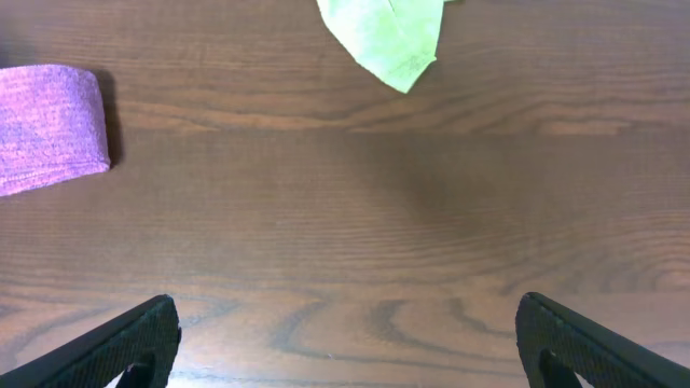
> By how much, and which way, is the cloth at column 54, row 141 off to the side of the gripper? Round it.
Estimate: 10in left.
